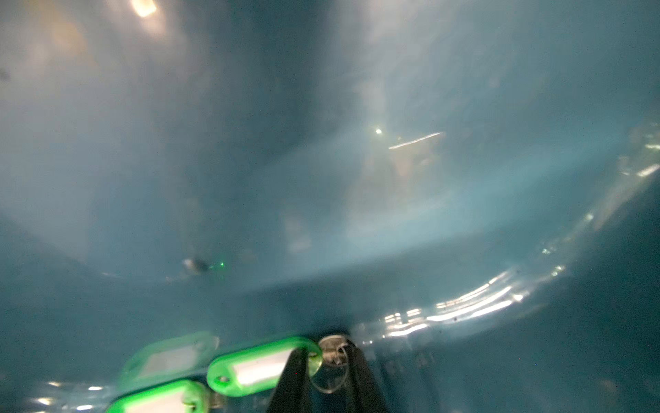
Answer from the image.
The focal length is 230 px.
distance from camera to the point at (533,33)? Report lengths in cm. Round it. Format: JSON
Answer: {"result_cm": 5}
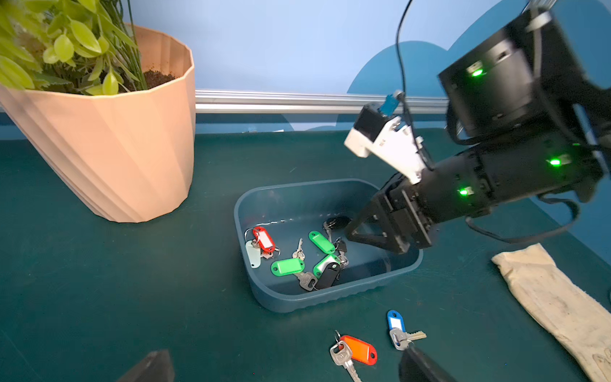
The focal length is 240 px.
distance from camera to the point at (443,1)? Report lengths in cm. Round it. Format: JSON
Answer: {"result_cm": 55}
